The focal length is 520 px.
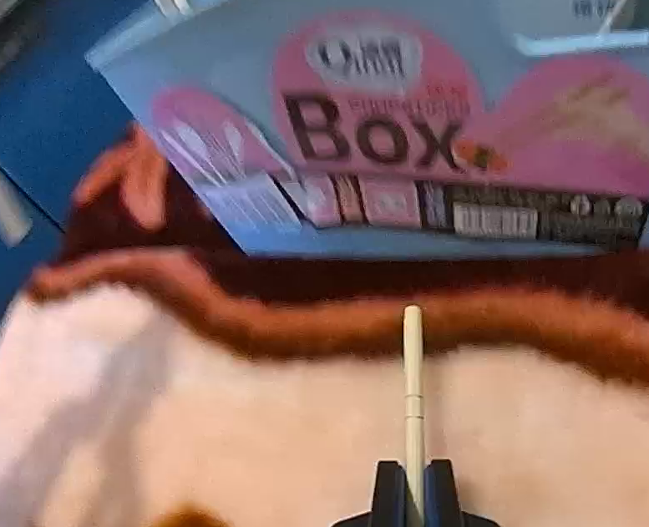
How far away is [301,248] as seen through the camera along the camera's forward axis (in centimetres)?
20.8

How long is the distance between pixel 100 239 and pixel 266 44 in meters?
0.236

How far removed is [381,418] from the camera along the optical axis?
0.144 meters

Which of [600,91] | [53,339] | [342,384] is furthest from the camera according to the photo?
[53,339]

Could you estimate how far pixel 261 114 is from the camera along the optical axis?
15.4cm

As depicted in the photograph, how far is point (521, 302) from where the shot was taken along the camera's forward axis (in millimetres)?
147

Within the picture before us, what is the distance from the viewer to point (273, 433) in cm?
15.9

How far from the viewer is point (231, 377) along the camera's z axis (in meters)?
0.182

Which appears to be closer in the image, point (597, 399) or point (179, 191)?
point (597, 399)

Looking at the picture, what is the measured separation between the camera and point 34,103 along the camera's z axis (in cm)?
60.5

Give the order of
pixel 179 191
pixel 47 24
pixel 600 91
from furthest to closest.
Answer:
pixel 47 24 → pixel 179 191 → pixel 600 91

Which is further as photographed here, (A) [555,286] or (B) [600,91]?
(A) [555,286]

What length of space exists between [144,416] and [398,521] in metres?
0.138

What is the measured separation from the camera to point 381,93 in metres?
0.132

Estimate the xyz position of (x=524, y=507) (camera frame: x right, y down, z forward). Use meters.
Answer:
(0.049, 0.060, 0.109)

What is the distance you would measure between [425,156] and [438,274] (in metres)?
0.044

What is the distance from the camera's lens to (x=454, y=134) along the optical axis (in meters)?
0.134

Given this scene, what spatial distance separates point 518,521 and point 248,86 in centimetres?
14.1

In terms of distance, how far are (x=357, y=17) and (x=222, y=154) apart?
7.9 cm

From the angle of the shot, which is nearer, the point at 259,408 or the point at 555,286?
the point at 555,286

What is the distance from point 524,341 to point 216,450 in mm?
108

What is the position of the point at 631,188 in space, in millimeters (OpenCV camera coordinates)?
(86, -25, 127)

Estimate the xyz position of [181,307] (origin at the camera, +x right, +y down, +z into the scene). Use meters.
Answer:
(-0.064, 0.018, 0.222)
